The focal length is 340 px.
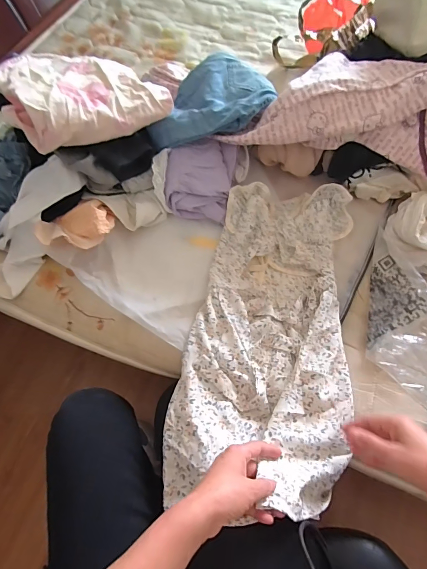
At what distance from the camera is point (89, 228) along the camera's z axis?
0.608 m

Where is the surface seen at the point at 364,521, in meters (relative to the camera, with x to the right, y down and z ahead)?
(0.377, 0.592, 0.848)

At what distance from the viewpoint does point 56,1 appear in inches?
41.30

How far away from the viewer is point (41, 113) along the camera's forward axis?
50.4 centimetres

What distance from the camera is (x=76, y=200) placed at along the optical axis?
650 mm

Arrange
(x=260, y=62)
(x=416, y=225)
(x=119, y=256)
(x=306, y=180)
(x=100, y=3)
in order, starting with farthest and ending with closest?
(x=100, y=3) > (x=260, y=62) > (x=306, y=180) > (x=119, y=256) > (x=416, y=225)

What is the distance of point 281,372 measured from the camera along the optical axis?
0.534 meters

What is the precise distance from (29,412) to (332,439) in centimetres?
89.7

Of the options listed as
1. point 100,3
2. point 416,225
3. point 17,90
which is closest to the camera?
point 17,90

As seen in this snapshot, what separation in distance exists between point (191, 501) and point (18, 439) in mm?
850

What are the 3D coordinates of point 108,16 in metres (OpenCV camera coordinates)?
(-0.333, -0.851, 1.077)

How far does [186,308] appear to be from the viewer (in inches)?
23.87

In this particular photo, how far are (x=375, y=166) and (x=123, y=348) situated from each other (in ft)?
1.938

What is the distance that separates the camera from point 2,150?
26.85 inches

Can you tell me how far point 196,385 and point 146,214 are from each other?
1.119 ft

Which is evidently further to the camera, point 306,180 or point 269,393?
point 306,180

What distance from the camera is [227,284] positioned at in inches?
23.97

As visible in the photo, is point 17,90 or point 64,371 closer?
point 17,90

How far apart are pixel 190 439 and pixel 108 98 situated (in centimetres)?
55.9

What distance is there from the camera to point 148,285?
25.51 inches

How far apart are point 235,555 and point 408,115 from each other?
73.3 centimetres

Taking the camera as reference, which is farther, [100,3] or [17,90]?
[100,3]

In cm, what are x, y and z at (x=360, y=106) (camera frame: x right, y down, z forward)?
(26.2, -31.8, 60.5)
